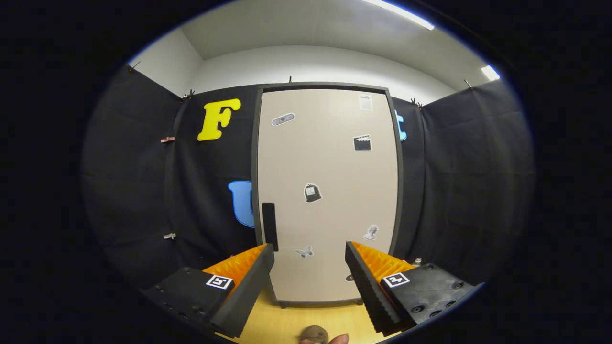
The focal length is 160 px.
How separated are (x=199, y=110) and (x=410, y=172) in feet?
5.37

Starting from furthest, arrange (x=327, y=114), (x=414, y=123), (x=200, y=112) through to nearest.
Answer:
1. (x=414, y=123)
2. (x=200, y=112)
3. (x=327, y=114)

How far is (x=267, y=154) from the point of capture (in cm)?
38.6

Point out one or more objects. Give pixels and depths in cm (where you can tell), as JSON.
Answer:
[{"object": "shoe cabinet", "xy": [328, 191], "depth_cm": 38.9}, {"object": "dark vertical handle", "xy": [269, 226], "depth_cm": 39.1}, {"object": "wooden floor", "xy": [291, 322]}]

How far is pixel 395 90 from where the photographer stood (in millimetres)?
1063

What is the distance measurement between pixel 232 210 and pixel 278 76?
111.0 cm

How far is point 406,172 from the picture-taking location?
3.475 feet

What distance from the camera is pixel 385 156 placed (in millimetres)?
383

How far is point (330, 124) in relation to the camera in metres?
0.38

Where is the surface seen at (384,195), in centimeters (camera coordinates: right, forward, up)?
(20.1, 38.8, -5.2)

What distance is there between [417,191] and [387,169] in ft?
3.04

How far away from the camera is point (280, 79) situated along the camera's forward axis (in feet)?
3.00

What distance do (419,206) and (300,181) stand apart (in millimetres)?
1138

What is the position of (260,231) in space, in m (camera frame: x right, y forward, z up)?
(-0.134, 0.392, -0.167)

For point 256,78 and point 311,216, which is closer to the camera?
point 311,216

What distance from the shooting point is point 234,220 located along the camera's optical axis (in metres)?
0.81

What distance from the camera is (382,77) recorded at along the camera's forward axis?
1.05 metres

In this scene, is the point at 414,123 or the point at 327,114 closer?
the point at 327,114
